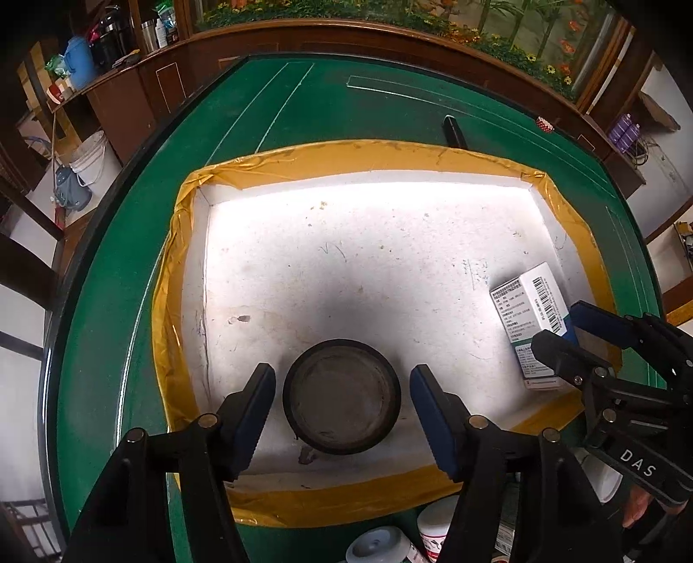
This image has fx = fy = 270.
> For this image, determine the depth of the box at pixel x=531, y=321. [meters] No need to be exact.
0.13 m
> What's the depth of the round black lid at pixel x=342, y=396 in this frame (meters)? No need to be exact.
0.12 m
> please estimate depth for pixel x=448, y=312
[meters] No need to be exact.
0.16 m
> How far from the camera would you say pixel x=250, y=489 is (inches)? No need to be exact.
4 in
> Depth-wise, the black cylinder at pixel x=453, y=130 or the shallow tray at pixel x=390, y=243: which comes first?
the shallow tray
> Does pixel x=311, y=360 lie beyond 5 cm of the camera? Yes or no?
yes
